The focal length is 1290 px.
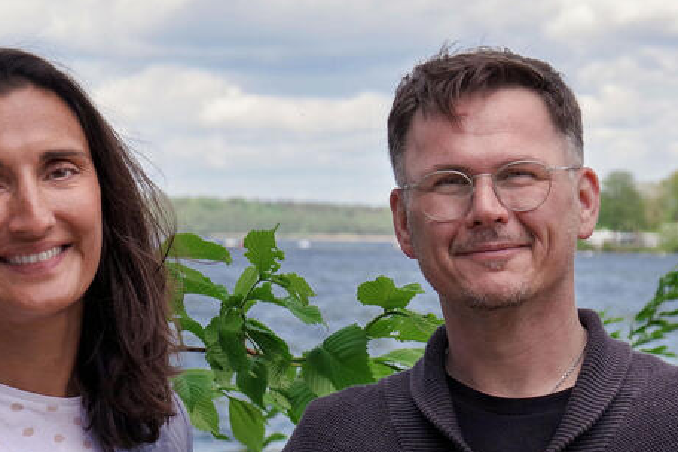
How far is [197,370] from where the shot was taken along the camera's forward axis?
3.14 m

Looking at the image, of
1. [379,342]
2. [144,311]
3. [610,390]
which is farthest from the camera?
[379,342]

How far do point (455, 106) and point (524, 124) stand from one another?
14 cm

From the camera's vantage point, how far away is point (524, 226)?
2.48 meters

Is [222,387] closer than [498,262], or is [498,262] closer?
[498,262]

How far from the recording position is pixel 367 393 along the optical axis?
270cm

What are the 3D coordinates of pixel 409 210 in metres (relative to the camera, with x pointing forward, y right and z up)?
(2.57, 0.14, 0.03)

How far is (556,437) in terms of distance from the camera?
7.82 feet

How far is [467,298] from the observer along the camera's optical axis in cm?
247

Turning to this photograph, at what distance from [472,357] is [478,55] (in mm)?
611

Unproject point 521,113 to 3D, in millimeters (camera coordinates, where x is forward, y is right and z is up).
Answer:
(2560, 355, 220)

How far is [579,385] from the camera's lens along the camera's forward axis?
8.04 feet

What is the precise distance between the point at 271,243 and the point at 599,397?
3.43 feet

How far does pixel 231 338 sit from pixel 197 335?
12 centimetres

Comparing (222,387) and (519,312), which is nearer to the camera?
(519,312)

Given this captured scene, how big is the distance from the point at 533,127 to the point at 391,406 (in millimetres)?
621

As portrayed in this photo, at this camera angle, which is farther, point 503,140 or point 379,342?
point 379,342

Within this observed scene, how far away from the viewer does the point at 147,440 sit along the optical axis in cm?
276

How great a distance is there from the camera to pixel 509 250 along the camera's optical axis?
246 centimetres

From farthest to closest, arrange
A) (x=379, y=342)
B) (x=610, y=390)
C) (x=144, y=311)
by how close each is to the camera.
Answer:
(x=379, y=342)
(x=144, y=311)
(x=610, y=390)

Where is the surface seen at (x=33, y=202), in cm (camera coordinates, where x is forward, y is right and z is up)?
(251, -60, 5)

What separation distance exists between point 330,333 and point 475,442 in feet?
2.54

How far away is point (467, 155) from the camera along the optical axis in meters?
2.52
